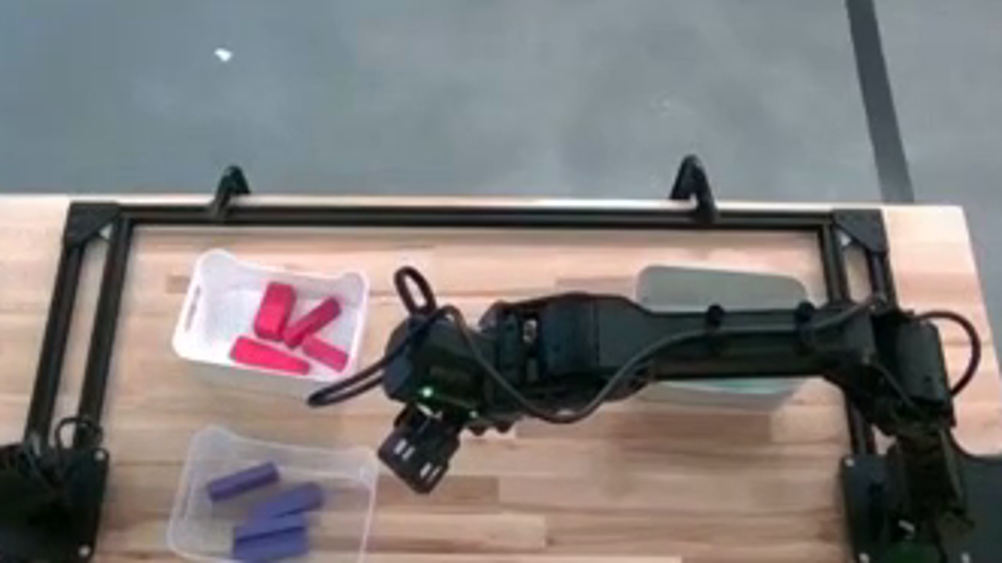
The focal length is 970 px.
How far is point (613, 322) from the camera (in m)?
0.668
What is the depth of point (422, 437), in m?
0.791
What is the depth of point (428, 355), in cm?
67.5
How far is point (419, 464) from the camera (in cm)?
78.7
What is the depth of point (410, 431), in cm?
78.8
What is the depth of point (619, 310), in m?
0.672
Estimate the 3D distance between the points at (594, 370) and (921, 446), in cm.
32.9
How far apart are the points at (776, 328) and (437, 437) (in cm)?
28.7
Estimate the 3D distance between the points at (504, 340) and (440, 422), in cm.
13.6
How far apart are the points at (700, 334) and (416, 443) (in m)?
0.250
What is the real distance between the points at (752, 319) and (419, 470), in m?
0.288
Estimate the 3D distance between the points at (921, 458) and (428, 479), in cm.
42.0
